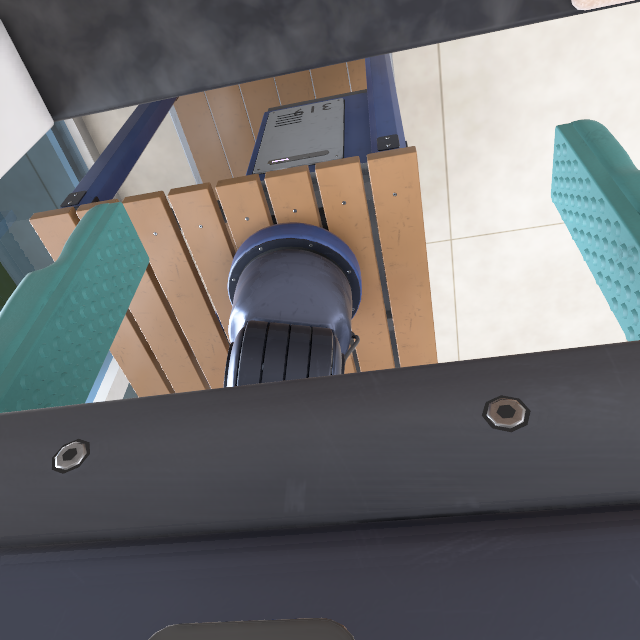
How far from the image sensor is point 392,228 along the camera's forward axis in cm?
80.4

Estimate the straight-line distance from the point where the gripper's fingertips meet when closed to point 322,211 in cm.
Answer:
70.4

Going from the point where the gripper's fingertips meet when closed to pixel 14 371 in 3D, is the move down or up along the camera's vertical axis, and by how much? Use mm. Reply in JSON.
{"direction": "down", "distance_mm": 42}

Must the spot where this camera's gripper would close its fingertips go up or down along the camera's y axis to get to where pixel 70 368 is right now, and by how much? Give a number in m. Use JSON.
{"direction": "down", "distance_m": 0.042}

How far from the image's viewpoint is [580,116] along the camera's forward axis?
152.4 centimetres

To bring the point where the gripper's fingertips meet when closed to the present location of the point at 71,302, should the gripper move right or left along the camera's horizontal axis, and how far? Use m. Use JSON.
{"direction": "left", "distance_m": 0.058}

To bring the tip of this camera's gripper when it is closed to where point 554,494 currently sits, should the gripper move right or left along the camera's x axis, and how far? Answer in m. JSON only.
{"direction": "right", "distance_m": 0.018}

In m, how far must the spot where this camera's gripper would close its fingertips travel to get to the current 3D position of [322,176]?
0.627

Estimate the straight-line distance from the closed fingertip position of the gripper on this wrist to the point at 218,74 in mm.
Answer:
534

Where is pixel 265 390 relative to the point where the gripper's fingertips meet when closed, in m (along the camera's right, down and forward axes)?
(-0.010, 0.041, -0.080)

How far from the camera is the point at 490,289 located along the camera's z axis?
1.918 m

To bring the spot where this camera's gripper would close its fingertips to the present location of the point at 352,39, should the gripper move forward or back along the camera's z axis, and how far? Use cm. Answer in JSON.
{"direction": "forward", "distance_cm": 43.8}

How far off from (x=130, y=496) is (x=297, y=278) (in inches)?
27.25

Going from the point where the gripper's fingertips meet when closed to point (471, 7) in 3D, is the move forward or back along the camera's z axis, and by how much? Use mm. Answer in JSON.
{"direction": "forward", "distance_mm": 414}

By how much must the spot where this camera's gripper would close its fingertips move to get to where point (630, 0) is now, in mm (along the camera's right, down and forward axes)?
(290, -270, 385)

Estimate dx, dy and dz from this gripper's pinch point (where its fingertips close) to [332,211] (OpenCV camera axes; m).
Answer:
(0.014, -0.120, 0.640)

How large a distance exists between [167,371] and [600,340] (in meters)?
1.656

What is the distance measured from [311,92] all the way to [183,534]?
1411mm

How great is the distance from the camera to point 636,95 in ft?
4.863

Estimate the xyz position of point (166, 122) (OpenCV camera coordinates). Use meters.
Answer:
(-0.429, -0.552, 1.578)
